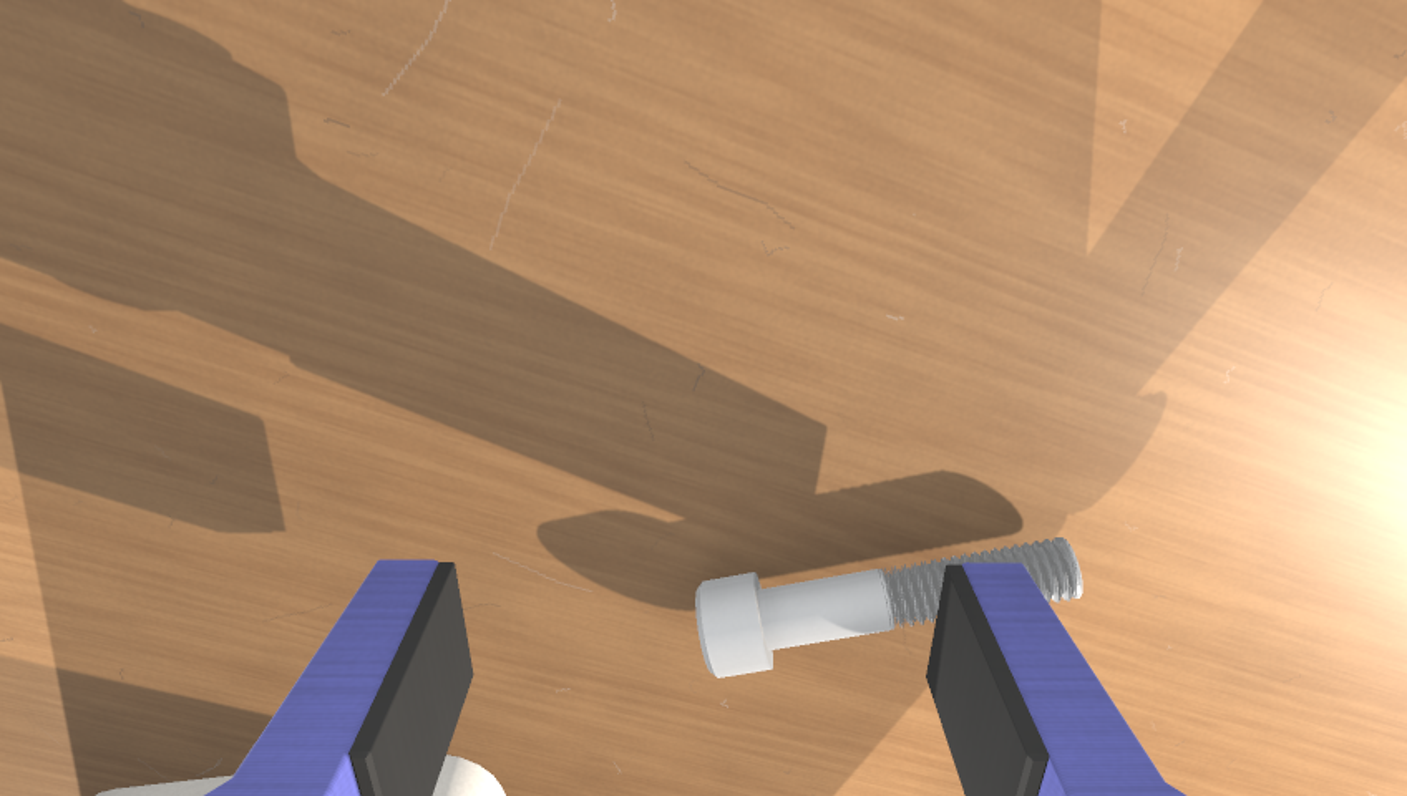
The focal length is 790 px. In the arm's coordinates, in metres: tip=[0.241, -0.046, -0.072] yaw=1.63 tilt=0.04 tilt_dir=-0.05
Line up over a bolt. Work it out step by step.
Bolt: at (848, 604)
Spot straight below the gripper: (701, 549)
Gap right in the picture ~ 0.023 m
Gap up in the picture ~ -0.001 m
Picture right, in the arm's axes = (cos(yaw), sin(yaw)) = (cos(1.63), sin(1.63)) = (-0.059, 0.998)
Picture up, in the arm's axes = (-sin(yaw), cos(yaw)) = (-0.998, -0.059)
Move = gap right * picture right + gap up * picture up = 0.023 * (-0.059, 0.998) + (-0.001) * (-0.998, -0.059) = (0.000, 0.023) m
New position = tip + move = (0.241, -0.046) + (0.000, 0.023) = (0.241, -0.023) m
Distance to move = sqrt(0.000**2 + 0.023**2) = 0.023 m
Already lined up (within 0.02 m)? 0.023 >= 0.02, so no
